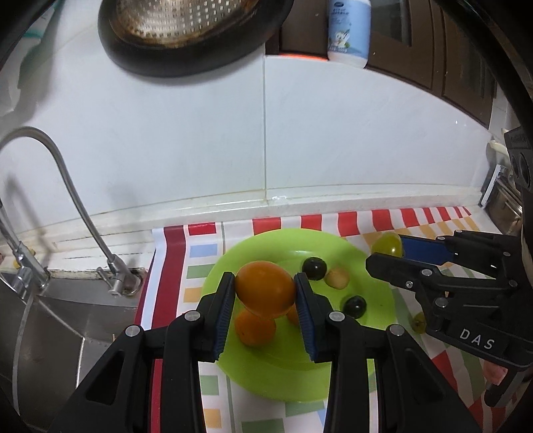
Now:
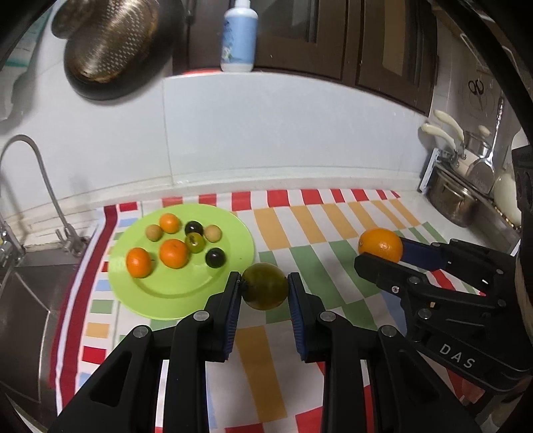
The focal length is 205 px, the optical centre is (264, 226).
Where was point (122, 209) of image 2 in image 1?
[192, 231]
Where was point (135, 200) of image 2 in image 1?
[212, 220]
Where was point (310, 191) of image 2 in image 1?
[408, 211]
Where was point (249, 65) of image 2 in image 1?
[363, 59]
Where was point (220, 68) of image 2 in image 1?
[327, 58]
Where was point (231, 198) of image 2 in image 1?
[337, 219]
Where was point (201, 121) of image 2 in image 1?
[314, 122]
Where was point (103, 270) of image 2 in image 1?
hidden
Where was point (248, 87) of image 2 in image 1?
[369, 89]
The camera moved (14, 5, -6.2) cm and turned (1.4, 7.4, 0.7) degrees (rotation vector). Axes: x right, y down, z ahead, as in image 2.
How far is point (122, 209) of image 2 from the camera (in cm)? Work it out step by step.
Match in image 1: (192, 231)
Lens distortion: too large to triangulate
Estimated depth ≈ 33.5 cm
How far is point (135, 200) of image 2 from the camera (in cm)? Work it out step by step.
Match in image 1: (212, 220)
Lens distortion: too large to triangulate
Estimated depth ≈ 34.2 cm
